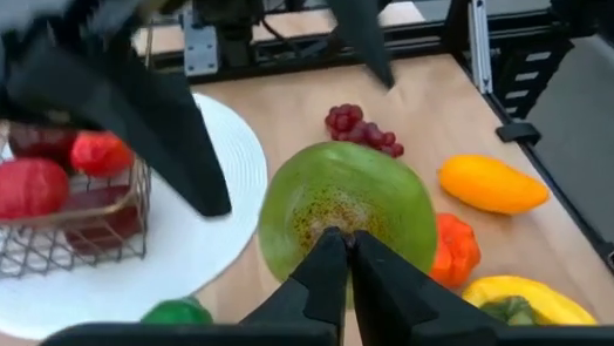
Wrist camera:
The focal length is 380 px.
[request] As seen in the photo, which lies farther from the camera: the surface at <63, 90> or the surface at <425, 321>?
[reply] surface at <63, 90>
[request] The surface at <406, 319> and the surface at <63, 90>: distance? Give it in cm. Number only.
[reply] 12.7
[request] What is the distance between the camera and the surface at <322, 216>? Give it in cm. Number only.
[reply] 13.1
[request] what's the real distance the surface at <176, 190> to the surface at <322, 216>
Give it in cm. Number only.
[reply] 4.9
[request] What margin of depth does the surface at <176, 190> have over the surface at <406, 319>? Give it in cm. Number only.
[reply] 6.0
